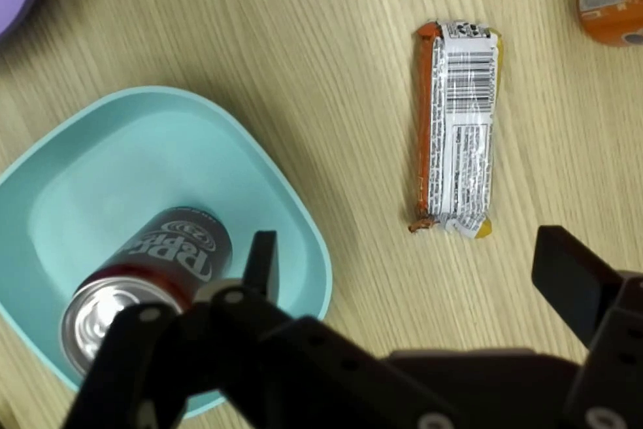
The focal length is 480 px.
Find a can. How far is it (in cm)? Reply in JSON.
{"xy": [171, 259], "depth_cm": 21.5}
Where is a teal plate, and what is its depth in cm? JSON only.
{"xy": [151, 152], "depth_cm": 28.8}
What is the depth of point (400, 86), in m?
0.283
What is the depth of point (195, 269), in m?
0.224
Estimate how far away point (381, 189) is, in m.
0.297
